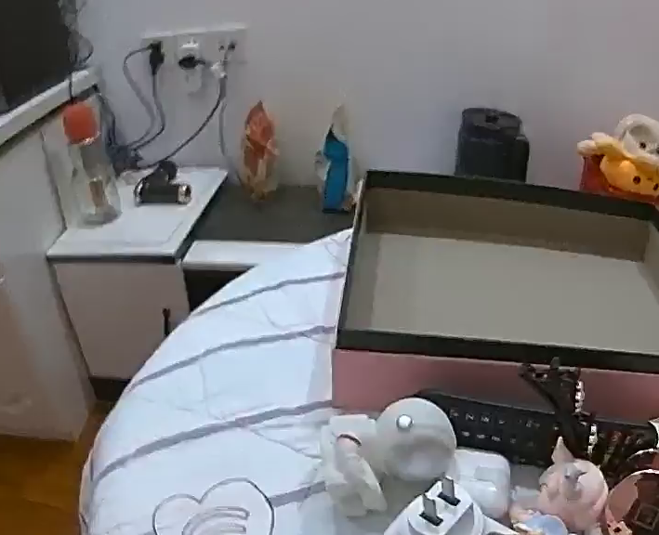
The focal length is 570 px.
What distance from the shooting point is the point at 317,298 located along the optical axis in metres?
0.440

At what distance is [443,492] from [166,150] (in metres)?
1.267

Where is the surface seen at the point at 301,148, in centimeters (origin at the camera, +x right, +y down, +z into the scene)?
(-6.3, -28.0, 131.9)

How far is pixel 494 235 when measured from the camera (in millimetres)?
512

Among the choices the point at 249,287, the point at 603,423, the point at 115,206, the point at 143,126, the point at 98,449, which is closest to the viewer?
the point at 603,423

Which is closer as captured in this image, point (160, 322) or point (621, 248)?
point (621, 248)

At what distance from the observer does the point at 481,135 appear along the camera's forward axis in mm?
1117

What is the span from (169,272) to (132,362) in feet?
0.943

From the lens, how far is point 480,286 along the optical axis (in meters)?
0.450

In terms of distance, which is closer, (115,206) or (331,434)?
(331,434)

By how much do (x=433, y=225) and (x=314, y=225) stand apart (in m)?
0.678

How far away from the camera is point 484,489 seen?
0.270 metres

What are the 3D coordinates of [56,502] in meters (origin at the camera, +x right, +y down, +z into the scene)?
(-0.593, 0.483, 1.056)

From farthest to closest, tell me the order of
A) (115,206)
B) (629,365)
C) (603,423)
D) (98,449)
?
1. (115,206)
2. (98,449)
3. (629,365)
4. (603,423)

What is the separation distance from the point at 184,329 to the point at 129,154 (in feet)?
3.492

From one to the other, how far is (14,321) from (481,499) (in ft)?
3.290

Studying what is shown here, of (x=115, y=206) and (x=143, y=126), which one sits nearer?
(x=115, y=206)

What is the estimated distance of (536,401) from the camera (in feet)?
1.056

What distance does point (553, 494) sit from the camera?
0.258 m

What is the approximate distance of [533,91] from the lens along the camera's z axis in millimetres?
1174

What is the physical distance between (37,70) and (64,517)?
3.116 ft

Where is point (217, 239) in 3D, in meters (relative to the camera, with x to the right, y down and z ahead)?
(-0.226, -0.061, 1.149)

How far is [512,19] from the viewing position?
1100 mm
